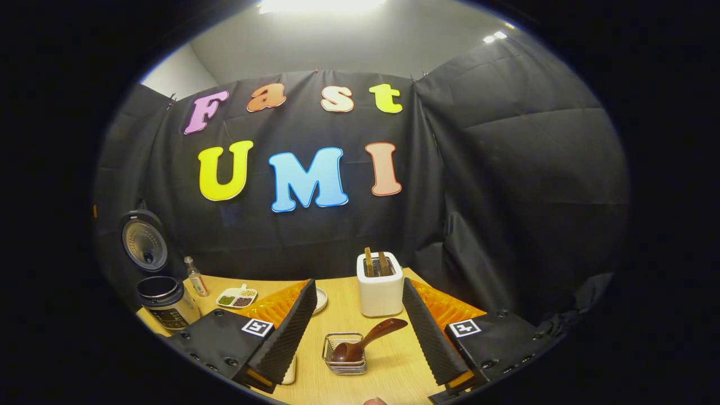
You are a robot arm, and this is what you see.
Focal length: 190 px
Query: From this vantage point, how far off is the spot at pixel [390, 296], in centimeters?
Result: Maybe 40.4cm.
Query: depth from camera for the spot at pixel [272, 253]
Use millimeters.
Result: 780mm, roughly.
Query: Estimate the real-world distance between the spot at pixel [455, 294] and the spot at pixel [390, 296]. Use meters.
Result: ~0.610m
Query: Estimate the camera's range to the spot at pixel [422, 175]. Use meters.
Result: The depth is 0.975m.
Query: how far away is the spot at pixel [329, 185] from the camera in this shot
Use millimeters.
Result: Estimated at 863mm.
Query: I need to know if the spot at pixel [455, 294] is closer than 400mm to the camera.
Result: no
